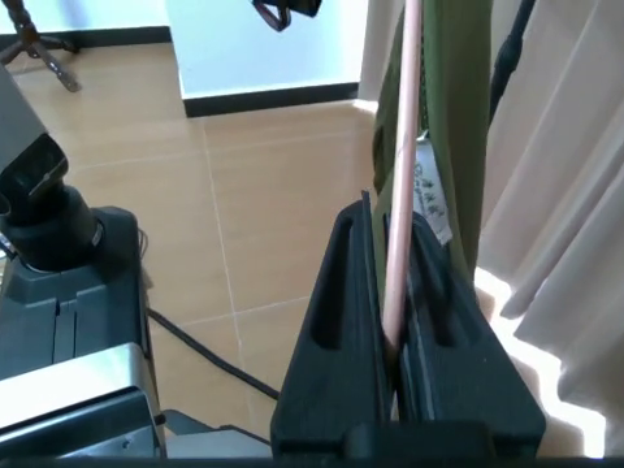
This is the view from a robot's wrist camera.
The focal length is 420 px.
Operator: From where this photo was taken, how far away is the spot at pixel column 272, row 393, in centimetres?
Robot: It's about 106.7 cm away.
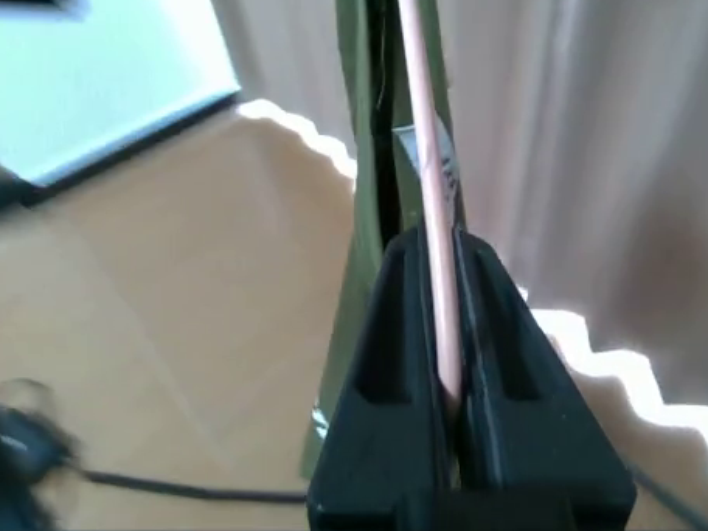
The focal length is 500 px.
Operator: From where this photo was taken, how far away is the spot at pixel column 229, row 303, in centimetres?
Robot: It's about 135.2 cm away.
